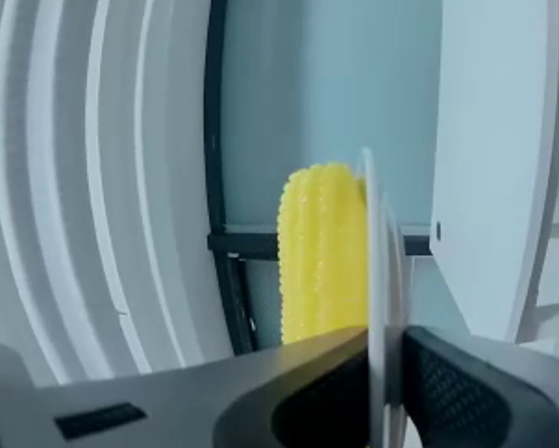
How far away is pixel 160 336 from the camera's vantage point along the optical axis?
4.236ft

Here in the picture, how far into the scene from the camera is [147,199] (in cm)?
113.3

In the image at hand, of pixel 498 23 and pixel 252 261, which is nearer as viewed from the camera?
pixel 498 23

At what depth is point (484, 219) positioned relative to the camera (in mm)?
415

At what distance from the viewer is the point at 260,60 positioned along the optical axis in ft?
3.85

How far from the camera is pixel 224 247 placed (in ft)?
4.46

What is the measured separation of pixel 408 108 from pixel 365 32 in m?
0.39

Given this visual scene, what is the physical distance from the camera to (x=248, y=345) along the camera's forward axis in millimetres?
1500

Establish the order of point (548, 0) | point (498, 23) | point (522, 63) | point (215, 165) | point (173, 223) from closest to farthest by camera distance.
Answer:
1. point (548, 0)
2. point (522, 63)
3. point (498, 23)
4. point (173, 223)
5. point (215, 165)

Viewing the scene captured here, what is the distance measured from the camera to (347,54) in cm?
104.9

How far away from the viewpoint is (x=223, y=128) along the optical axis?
1.31 meters

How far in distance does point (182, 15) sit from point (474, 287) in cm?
131.2

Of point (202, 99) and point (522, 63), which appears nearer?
point (522, 63)

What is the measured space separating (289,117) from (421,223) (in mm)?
761

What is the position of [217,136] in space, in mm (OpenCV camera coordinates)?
(-295, -390, 1302)

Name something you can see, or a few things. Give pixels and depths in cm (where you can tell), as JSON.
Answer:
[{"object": "plate", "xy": [374, 258]}, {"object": "table", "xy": [495, 93], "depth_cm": 34.4}, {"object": "corn", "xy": [322, 250]}]

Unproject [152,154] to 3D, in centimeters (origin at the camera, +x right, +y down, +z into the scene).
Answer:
(-48.3, -24.4, 107.3)

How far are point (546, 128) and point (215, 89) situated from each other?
1.29 metres
